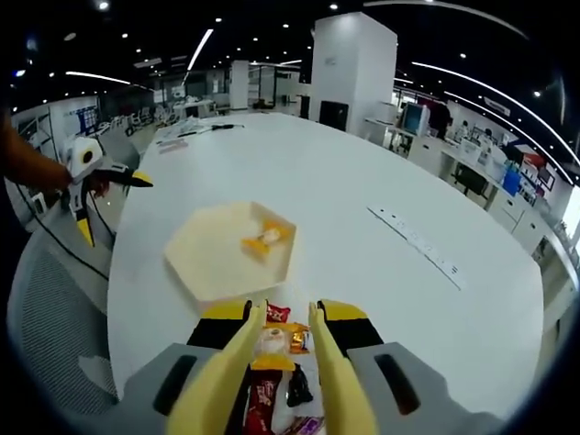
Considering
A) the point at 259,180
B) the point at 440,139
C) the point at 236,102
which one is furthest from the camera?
the point at 236,102

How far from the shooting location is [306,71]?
2.897 metres

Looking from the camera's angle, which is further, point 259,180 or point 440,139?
point 440,139

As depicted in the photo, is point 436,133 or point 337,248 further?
point 436,133

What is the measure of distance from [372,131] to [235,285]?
3.316 m

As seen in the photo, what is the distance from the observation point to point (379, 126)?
282.3cm

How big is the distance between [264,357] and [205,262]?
180 millimetres

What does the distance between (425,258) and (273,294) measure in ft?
1.012

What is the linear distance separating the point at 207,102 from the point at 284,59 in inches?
126.69

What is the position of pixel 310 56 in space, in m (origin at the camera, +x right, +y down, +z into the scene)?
(0.409, -3.058, 2.728)

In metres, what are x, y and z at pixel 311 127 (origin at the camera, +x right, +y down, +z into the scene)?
(0.146, -0.606, 1.199)

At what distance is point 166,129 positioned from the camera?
1103 millimetres

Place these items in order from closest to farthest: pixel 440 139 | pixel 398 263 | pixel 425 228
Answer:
pixel 398 263, pixel 425 228, pixel 440 139

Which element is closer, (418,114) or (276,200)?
(276,200)

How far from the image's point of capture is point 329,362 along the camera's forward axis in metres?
0.054

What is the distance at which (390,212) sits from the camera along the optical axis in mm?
443

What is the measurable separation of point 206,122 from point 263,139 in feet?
2.371

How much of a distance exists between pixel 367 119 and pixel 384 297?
2.723 meters

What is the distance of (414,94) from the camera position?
4.458 metres

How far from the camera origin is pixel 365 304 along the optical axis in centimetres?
24.9

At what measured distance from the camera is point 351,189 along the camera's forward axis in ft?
1.712

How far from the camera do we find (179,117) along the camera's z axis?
14.023ft

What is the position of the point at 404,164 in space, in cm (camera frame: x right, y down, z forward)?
(53.9, -24.8, 77.8)
